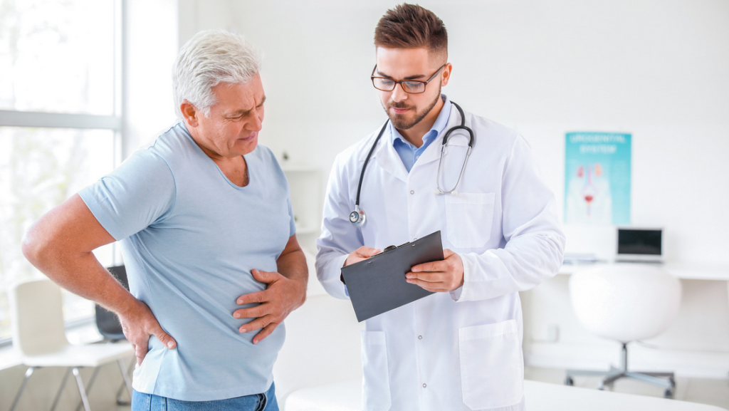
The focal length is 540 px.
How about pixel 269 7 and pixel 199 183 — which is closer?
pixel 199 183

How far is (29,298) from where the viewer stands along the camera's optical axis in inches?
106

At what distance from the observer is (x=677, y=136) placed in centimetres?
390

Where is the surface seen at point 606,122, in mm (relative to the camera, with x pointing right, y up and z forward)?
(1779, 611, 3994)

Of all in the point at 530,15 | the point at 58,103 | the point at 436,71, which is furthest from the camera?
the point at 530,15

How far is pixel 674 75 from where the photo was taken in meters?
3.80

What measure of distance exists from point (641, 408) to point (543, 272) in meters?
1.03

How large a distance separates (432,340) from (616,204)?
10.3 ft

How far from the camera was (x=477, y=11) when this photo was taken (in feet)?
12.6

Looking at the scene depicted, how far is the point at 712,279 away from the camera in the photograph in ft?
12.2

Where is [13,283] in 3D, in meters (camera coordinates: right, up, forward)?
(-1.88, -0.42, 2.91)

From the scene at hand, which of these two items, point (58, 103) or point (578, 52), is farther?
point (578, 52)

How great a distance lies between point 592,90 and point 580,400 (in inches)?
102

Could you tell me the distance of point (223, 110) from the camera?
3.84 ft

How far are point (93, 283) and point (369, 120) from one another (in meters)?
3.39

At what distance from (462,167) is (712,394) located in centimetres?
306

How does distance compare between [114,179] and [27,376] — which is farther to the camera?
[27,376]

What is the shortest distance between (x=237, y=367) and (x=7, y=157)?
95.8 inches

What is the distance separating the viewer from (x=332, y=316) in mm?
2527

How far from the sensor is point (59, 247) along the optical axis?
101 cm

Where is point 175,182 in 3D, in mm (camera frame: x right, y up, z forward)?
(-385, 46, 1107)

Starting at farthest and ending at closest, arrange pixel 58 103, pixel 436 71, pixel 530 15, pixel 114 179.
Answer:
pixel 530 15 → pixel 58 103 → pixel 436 71 → pixel 114 179

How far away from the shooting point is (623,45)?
3.80 m
